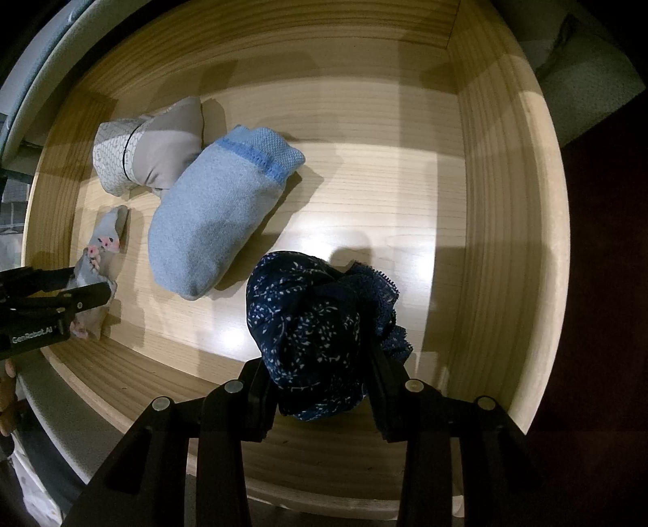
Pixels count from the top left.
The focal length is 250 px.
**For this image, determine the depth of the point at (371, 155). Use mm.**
138mm

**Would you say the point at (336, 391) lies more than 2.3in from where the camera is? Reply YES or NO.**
YES

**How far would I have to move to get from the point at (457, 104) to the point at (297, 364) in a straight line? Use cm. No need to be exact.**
19cm

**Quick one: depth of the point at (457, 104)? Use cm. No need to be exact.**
13cm

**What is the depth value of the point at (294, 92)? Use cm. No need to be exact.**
14cm

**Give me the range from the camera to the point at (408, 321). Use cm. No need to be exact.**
14cm

